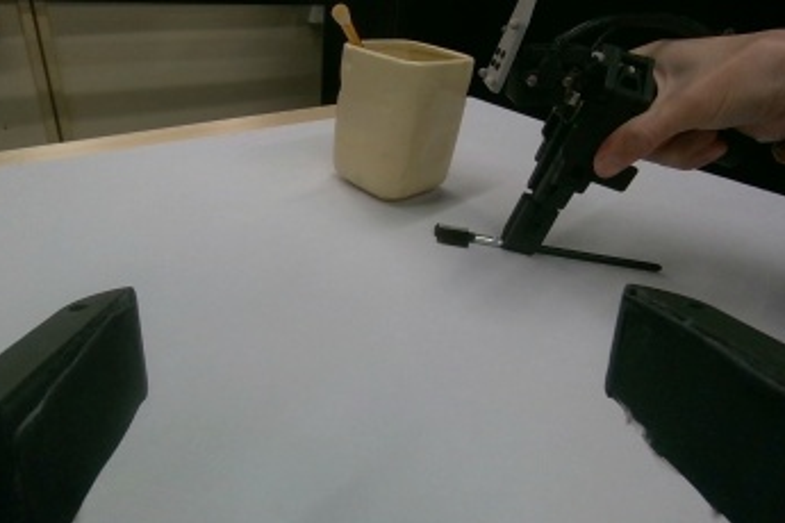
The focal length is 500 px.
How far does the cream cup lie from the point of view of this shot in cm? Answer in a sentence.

From the lens, the cream cup is about 36 centimetres away.

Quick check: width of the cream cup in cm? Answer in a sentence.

The cream cup measures 10 centimetres across.

